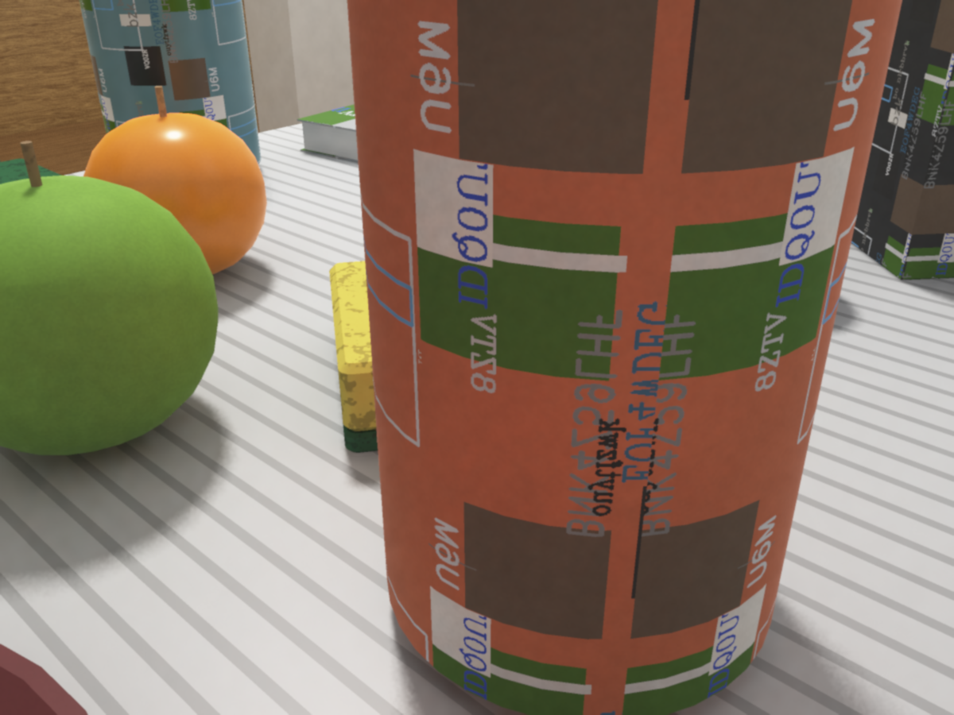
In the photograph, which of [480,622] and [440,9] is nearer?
[440,9]

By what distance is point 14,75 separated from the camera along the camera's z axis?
11.158 feet

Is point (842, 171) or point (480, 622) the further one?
point (480, 622)

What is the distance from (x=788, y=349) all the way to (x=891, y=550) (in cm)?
9.6

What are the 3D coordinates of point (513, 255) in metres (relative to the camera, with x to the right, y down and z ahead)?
(0.004, -0.013, 0.108)

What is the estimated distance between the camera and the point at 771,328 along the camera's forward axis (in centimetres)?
11.5

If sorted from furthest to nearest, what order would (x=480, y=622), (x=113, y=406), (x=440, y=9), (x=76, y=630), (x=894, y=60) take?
(x=894, y=60)
(x=113, y=406)
(x=76, y=630)
(x=480, y=622)
(x=440, y=9)

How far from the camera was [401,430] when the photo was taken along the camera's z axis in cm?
13.7

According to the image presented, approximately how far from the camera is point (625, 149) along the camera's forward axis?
0.324 ft

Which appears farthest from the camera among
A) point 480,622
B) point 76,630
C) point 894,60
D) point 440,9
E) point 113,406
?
point 894,60

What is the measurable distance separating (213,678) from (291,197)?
291mm

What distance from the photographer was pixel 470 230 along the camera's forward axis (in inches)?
4.32

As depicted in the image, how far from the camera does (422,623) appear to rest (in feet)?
0.499

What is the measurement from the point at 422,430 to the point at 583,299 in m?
0.036

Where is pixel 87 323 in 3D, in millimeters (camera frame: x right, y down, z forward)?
(-85, -7, 189)

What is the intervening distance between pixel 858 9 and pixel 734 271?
32 mm

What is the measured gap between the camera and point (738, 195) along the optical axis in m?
0.103

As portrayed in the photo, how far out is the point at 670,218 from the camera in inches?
4.04

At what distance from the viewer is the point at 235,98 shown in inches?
16.32

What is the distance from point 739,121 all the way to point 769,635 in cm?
11.0

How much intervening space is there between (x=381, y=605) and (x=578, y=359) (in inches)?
3.44

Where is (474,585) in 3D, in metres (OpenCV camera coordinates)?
(0.000, 0.036, 0.137)
